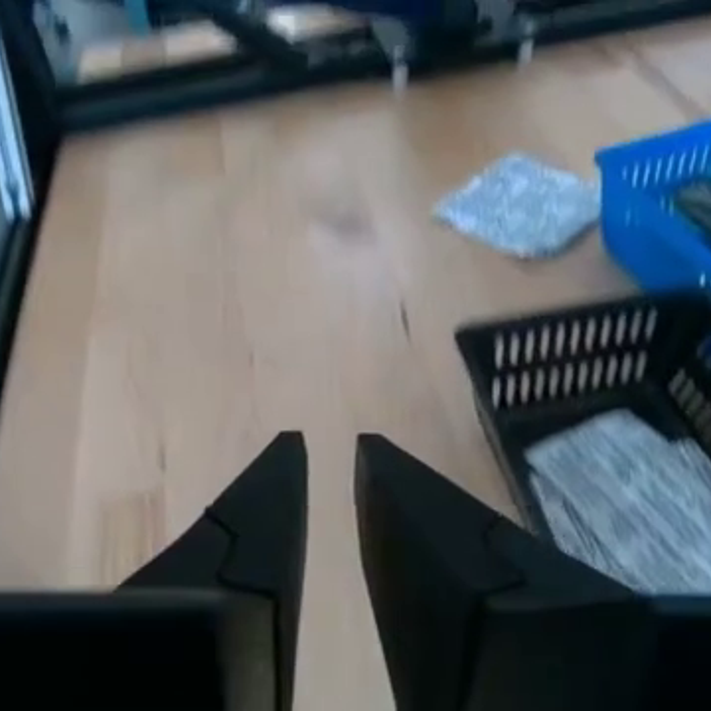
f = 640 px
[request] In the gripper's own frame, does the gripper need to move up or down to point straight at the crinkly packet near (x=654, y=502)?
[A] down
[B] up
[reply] A
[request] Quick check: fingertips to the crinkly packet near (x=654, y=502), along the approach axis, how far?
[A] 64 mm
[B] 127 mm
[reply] B
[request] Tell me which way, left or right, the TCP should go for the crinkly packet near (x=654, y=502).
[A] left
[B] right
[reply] B
